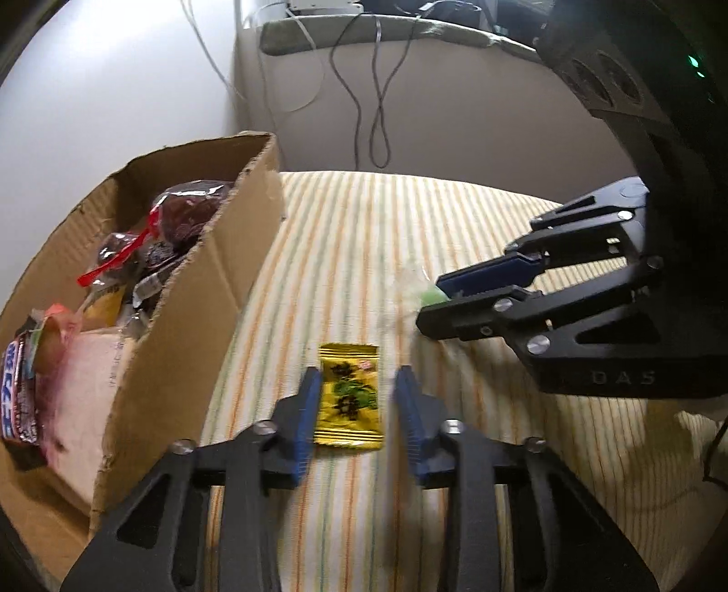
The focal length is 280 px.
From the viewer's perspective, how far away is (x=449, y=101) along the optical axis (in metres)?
0.405

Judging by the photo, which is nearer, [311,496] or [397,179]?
[311,496]

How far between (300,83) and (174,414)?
56.2cm

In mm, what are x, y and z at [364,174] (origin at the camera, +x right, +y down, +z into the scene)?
(6, -118, 239)

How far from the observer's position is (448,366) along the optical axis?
129mm

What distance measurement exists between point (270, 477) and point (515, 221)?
0.795 ft

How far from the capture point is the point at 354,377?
0.389 feet

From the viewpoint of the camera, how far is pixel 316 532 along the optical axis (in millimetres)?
81

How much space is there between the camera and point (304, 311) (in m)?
0.148

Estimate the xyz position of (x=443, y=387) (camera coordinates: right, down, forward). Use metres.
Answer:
(0.040, 0.040, 0.123)

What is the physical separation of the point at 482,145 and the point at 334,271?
500mm

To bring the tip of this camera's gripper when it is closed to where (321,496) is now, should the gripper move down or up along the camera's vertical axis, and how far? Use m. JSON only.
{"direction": "down", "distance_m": 0.043}

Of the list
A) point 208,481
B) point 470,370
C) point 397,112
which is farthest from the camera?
point 397,112

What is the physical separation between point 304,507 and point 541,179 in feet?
2.292

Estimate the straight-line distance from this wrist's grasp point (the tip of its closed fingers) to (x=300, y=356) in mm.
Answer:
29

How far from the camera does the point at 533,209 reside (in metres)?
0.220

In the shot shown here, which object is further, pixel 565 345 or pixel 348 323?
pixel 348 323

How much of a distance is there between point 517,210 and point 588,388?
0.209m

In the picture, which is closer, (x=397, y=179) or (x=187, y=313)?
(x=187, y=313)

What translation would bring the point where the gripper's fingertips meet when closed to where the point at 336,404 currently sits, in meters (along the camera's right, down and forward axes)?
(-0.009, 0.008, -0.019)

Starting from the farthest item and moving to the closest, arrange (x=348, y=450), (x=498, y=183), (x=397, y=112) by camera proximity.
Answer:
(x=498, y=183)
(x=397, y=112)
(x=348, y=450)

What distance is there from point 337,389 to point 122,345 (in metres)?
0.097

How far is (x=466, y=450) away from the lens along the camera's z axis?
0.065m

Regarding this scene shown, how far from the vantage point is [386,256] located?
173 mm

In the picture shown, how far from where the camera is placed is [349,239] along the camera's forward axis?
0.183 m

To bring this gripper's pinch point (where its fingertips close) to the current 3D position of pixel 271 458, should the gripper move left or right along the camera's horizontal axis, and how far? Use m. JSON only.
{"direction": "left", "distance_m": 0.025}

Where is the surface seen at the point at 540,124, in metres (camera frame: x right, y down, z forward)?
(0.375, -0.366, 0.396)
